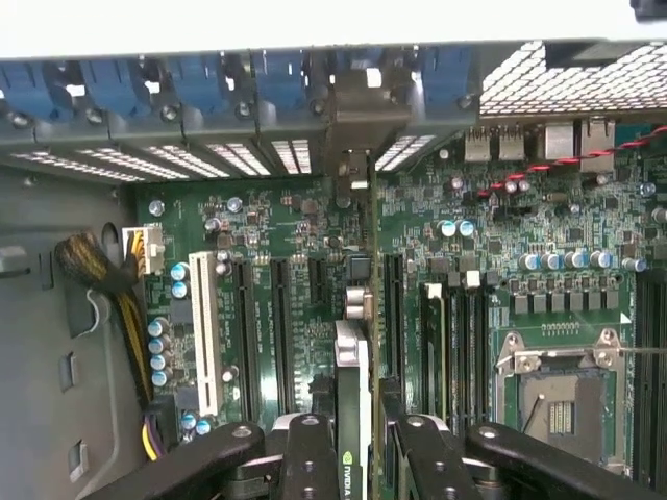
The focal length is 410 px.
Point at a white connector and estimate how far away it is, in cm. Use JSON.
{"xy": [202, 260], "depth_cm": 20.9}
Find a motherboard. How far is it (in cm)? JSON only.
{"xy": [508, 266], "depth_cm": 22.9}
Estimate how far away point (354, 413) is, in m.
0.15
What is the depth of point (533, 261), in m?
0.22
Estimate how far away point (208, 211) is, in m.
0.22
